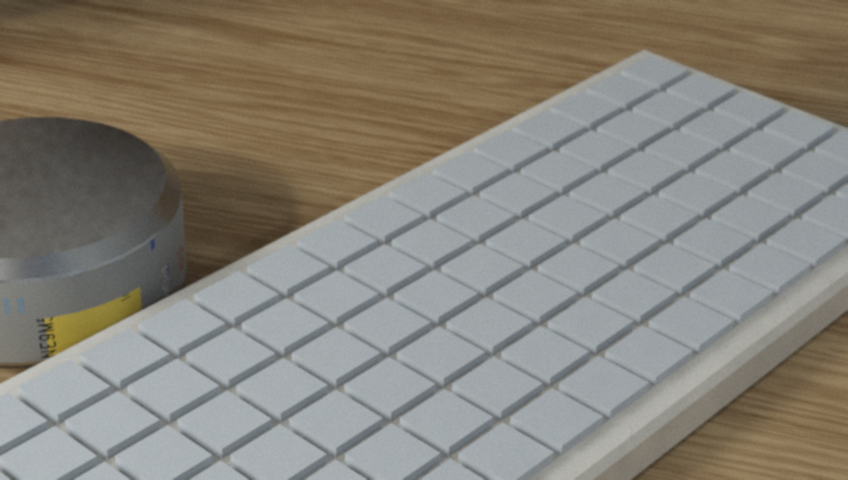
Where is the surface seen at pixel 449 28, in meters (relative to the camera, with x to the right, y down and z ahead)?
(0.010, -0.080, 0.635)

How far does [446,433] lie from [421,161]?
0.533 ft

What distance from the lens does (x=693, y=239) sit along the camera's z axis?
0.479m

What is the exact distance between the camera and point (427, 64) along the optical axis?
609 mm

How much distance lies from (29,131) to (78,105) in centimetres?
9.0

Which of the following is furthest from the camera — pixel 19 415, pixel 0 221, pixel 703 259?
pixel 703 259

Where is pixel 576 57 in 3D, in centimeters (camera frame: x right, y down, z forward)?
(5.6, -6.7, 61.6)

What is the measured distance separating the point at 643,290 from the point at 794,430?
0.056 m

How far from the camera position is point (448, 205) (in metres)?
0.495

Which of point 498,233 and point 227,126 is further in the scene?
point 227,126

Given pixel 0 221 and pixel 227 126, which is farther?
pixel 227 126

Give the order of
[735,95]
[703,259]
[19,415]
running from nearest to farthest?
[19,415]
[703,259]
[735,95]

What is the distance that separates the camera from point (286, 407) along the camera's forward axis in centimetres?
41.0

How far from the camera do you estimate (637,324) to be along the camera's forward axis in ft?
1.471

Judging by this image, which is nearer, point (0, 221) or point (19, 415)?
point (19, 415)

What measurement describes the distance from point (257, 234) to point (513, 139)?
0.282ft

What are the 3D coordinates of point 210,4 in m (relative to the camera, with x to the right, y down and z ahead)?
(-0.082, -0.091, 0.648)

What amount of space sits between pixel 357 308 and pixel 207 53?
0.640 ft

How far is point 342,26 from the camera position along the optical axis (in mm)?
634

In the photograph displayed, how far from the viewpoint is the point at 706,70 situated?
610 mm

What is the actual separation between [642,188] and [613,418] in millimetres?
111

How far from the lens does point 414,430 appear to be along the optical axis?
1.331 feet

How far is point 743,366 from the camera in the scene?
43.8 cm
